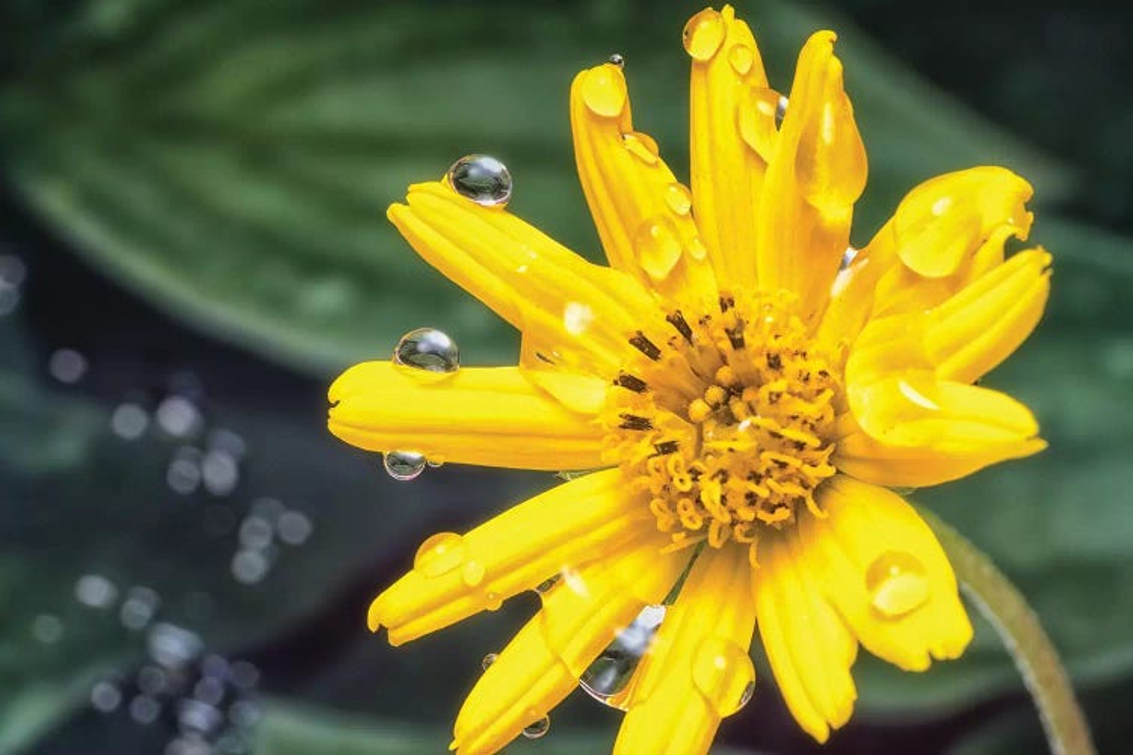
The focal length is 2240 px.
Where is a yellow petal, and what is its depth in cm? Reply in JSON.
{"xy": [810, 183], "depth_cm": 9.0}
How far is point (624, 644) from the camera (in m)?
0.092
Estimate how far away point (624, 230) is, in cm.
9.5
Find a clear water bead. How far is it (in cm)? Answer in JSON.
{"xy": [621, 660], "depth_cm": 9.2}
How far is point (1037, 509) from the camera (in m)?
0.121
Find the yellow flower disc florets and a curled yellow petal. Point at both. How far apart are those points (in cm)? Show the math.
Yellow flower disc florets: pixel (724, 420), depth ≈ 9.5 cm
Curled yellow petal: pixel (508, 554), depth ≈ 9.0 cm
Offset across the image ≈ 1.0 cm
Depth offset = 9.5 - 9.0 = 0.5 cm
Straight-line distance = √(offset across the image² + depth offset²) = √(1.0² + 0.5²) = 1.1 cm
